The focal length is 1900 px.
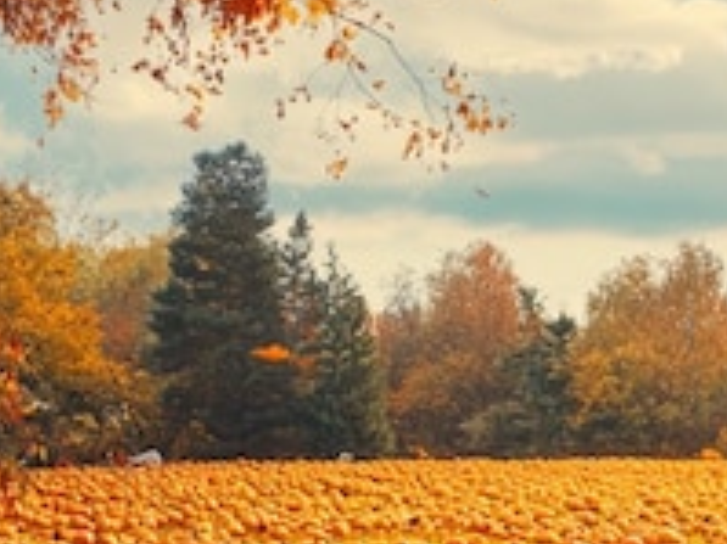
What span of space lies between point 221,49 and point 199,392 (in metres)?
22.9

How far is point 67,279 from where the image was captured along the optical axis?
27831mm

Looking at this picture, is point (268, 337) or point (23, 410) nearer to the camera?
point (23, 410)

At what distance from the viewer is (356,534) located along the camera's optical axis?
56.6ft

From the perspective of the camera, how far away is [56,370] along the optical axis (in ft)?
91.5

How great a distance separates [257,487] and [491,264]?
19005mm

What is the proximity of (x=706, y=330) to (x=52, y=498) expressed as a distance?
19892 millimetres

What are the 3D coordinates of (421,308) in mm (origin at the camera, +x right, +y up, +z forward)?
(1247, -776, 40673)

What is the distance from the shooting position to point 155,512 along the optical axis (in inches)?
708

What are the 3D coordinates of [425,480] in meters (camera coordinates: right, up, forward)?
(0.74, -2.50, 22.86)

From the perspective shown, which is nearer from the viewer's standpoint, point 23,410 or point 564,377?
point 23,410

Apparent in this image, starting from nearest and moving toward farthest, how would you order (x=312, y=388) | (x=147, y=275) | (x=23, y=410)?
1. (x=23, y=410)
2. (x=312, y=388)
3. (x=147, y=275)

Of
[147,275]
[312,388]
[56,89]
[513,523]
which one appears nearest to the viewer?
[56,89]

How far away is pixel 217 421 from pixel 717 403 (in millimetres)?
8840

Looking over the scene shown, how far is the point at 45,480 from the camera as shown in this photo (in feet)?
68.2

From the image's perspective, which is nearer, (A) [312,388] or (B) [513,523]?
(B) [513,523]

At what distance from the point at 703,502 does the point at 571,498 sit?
141cm

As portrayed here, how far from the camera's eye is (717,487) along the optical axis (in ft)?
69.9

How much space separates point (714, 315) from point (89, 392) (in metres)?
13.5

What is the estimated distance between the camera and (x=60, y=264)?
88.9 ft

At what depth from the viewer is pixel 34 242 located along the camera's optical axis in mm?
27376

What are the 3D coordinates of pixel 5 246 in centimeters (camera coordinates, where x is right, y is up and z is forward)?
(-459, 31, 2581)

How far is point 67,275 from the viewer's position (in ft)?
90.7
